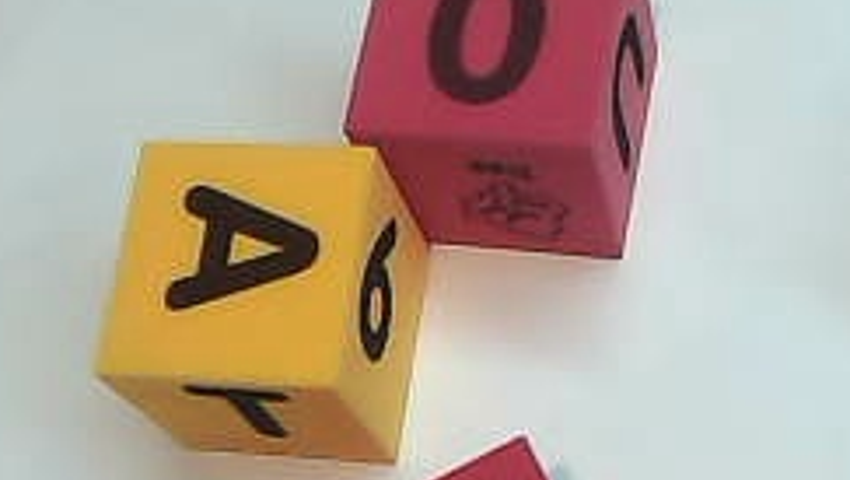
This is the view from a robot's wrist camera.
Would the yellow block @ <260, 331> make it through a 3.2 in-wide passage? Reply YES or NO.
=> YES.
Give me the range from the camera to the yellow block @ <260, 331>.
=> Looks like 30.2 cm.
